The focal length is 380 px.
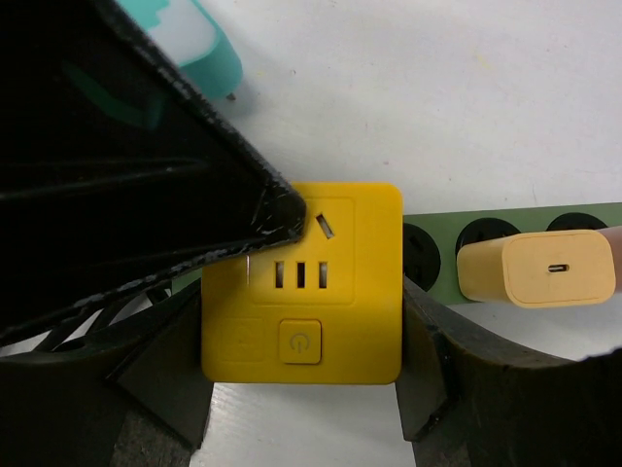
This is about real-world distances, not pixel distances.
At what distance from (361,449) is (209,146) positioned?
175 mm

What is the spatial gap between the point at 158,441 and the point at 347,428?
13.0cm

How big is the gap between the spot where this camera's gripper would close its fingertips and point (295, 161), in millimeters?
96

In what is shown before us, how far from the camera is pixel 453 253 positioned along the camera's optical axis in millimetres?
185

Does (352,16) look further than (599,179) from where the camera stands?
Yes

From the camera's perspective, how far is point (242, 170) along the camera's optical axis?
0.087m

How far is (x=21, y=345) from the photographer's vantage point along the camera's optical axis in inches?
7.81

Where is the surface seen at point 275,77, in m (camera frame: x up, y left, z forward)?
(0.095, 0.027, 0.236)

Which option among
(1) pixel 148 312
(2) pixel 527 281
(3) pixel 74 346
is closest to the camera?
(3) pixel 74 346

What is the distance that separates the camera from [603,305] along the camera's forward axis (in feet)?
0.686

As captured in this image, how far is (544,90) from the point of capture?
23.7 cm

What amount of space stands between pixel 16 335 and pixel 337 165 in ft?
0.591

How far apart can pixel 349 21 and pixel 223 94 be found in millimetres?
102

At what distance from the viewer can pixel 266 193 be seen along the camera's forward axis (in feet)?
0.307

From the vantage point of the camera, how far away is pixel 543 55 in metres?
0.242

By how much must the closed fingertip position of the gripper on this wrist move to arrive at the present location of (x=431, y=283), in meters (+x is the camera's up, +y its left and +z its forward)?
(-0.006, -0.058, 0.030)

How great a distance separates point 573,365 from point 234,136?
0.071 meters

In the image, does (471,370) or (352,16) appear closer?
(471,370)

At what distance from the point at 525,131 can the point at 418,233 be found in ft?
0.361

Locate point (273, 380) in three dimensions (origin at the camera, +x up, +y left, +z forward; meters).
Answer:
(-0.042, 0.013, 0.107)

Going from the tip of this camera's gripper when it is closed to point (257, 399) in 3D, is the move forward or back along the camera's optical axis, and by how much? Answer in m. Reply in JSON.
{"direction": "forward", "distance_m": 0.047}

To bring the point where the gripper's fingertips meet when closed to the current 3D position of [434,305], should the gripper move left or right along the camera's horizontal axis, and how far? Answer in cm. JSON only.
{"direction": "right", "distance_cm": 3.7}

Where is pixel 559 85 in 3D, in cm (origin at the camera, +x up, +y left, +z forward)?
(9.2, -15.2, 23.8)

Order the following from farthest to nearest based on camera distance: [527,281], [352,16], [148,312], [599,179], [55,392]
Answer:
[352,16]
[599,179]
[527,281]
[148,312]
[55,392]

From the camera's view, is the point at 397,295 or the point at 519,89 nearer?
the point at 397,295

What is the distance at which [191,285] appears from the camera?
0.407ft

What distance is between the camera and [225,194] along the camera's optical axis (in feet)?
0.287
